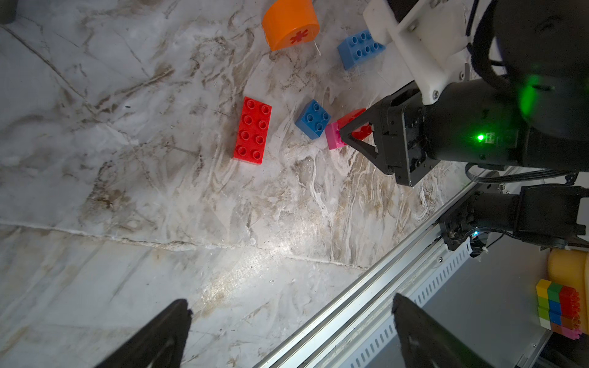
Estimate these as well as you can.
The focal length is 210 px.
real length of the red square near [250, 146]?

2.5 inches, roughly.

How wide must the gripper open to fit around the red square near [250, 146]?

I'd estimate 1.2 inches.

